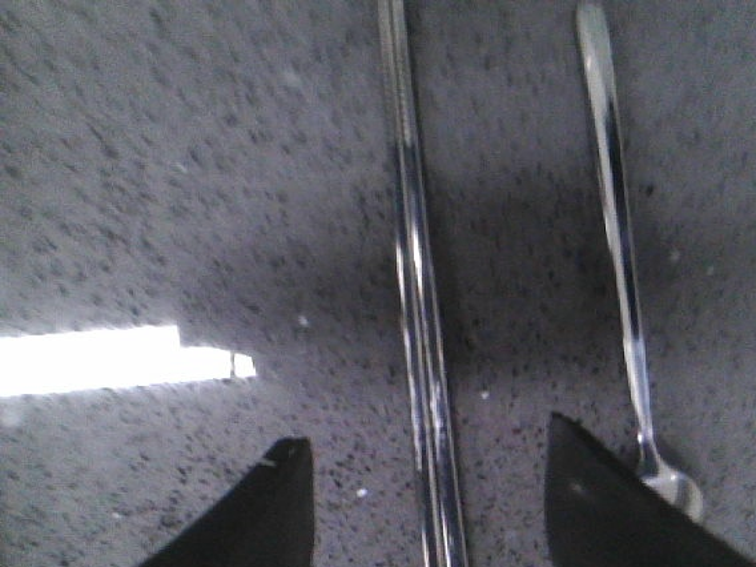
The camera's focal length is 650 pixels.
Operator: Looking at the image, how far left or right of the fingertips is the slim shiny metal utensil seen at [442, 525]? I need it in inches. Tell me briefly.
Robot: Best guess: 0.1 in to the right.
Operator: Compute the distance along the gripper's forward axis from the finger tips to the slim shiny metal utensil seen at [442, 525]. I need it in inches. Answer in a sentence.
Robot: That'd be 2.6 in.
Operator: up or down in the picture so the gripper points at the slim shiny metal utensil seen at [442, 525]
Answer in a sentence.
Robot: Head down to aim at the slim shiny metal utensil seen at [442, 525].
